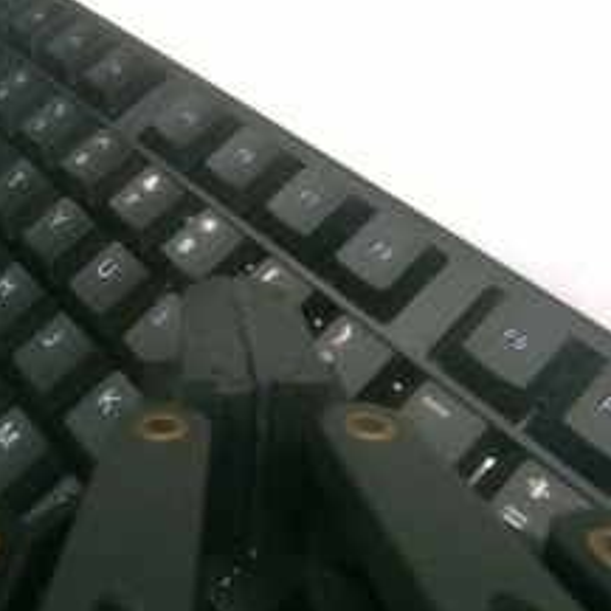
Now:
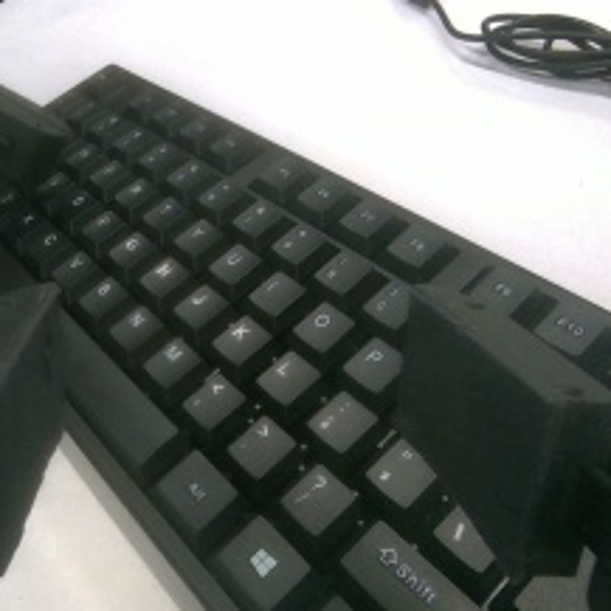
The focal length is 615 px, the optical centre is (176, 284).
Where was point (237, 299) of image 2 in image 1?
[108, 340]
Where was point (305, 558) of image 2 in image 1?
out of view
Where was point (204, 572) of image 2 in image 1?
out of view
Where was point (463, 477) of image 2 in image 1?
on the gripper
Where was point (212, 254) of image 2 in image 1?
[77, 259]
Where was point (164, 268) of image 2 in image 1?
[6, 282]
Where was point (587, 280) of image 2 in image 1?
out of view
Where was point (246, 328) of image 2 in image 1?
[116, 393]
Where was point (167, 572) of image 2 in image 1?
out of view
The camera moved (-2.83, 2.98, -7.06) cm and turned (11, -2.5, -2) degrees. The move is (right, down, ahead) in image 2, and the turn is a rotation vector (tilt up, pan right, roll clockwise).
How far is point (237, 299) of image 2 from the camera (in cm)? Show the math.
In image 1: (108, 340)
Lens distortion: small
Without the rotation = (108, 340) rotated by (-11, 2.5, 2) degrees = (129, 460)
Disparity in y = 460 - 299 = 161 px
Pixels from centre = 460 - 284 = 176 px
Depth = (focal length · move down - pixels from centre · move ahead) / disparity = (615 · 2.98 - 176 · (-7.06)) / 161 = (1832.7 - (-1242.56)) / 161 = 3075.26 / 161 = 19.1 cm
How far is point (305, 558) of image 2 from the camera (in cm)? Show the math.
In image 1: out of view, so can't triangulate
Depth by eye ≈ 14.3 cm
